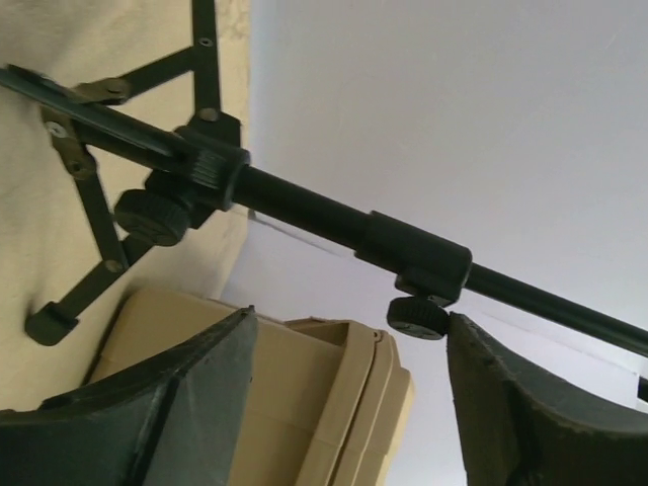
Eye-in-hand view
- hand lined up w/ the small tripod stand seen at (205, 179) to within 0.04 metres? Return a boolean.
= false
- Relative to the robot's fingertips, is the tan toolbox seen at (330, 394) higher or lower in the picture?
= lower
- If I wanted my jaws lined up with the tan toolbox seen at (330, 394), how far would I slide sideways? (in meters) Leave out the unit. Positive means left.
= 0.021
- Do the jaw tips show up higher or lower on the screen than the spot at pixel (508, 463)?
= higher
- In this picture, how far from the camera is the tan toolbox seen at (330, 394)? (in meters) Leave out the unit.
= 0.291
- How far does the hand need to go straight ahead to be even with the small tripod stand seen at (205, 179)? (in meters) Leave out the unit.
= 0.022
